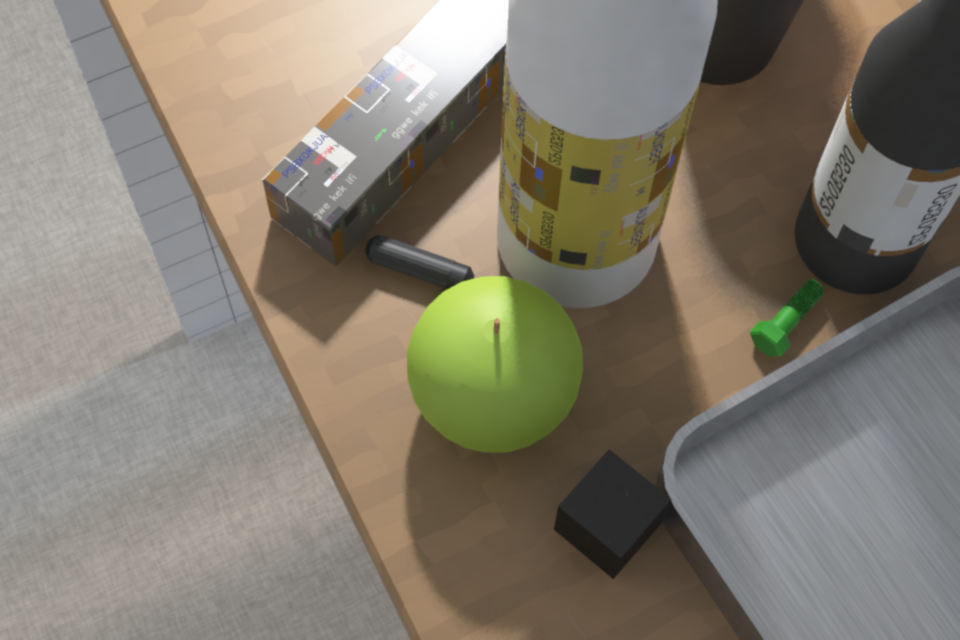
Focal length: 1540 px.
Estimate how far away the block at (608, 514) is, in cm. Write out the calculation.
Actual size ≈ 4.2 cm
Edge pixels: (580, 550), (641, 476)
Apparent size = √((641 − 580)² + (550 − 476)²) = 96 px
Distance = focal length × actual size / apparent size = 1540 × 4.2 / 96 = 67.4 cm
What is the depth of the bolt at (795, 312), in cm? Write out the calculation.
Actual size ≈ 4.2 cm
Edge pixels: (759, 349), (821, 287)
Apparent size = √((821 − 759)² + (349 − 287)²) = 88 px
Distance = focal length × actual size / apparent size = 1540 × 4.2 / 88 = 73.5 cm
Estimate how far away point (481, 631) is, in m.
0.652
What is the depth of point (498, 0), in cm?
74.0
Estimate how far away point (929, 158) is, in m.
0.607
